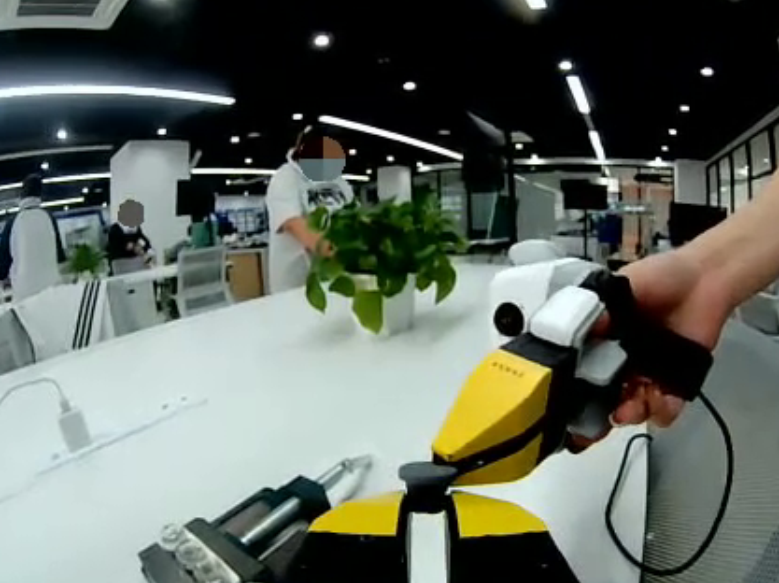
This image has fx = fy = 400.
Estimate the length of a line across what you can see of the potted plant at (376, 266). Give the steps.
Physical size ~ 28.6 cm
Opposite edges: (312, 266), (453, 266)
Apparent size = 453 - 312 = 141 px
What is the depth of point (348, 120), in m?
4.83
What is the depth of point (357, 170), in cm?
525.9
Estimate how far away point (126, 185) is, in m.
3.76
